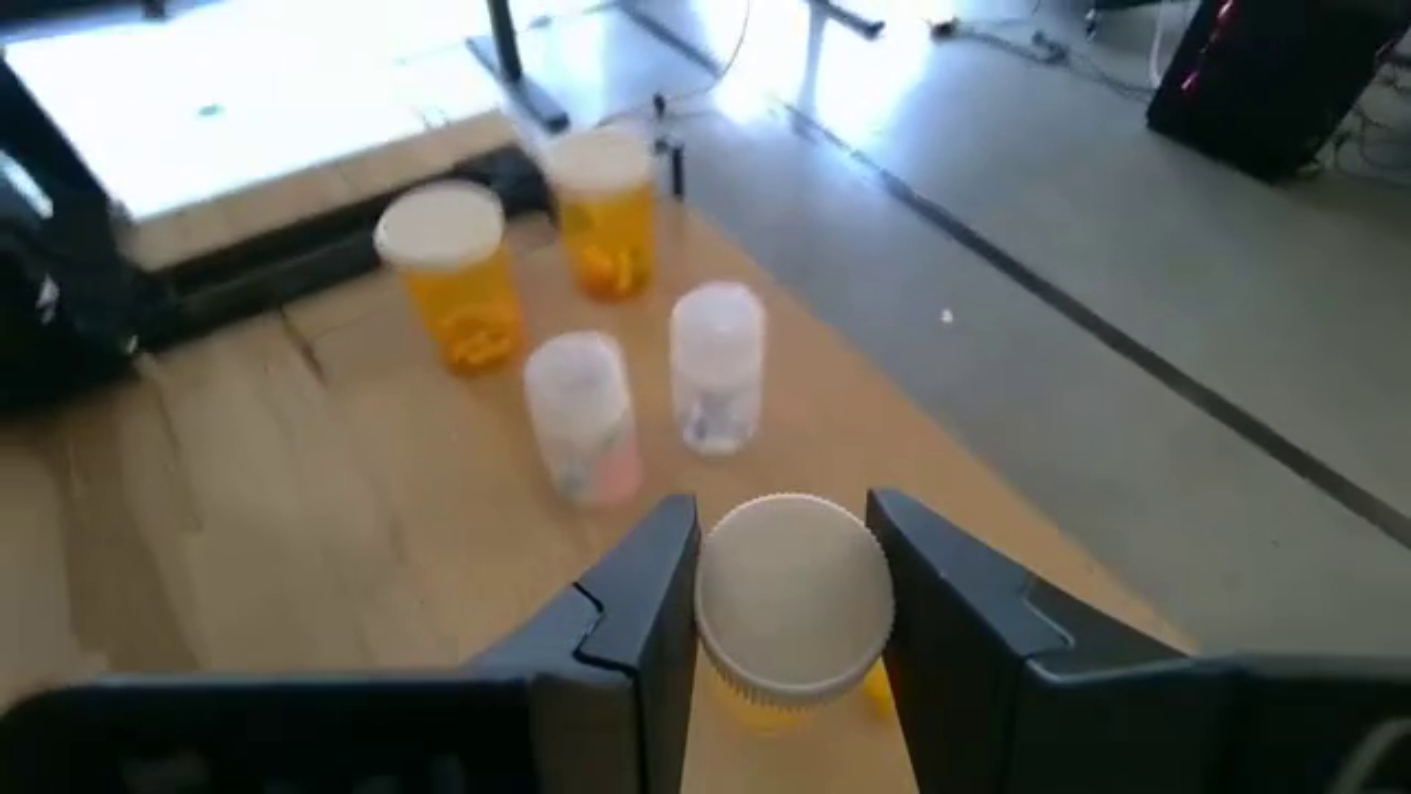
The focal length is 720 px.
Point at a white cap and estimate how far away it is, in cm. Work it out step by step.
Pixel: (788, 594)
Edges: (794, 495), (794, 711)
Size in the image = 711 - 495 = 216 px
Physical size ≈ 2.6 cm
Distance = focal length · physical size / size in the image = 720 · 2.6 / 216 = 8.7 cm
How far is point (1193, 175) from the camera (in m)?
2.22
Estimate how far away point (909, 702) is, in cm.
8.4
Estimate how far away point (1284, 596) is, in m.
1.32
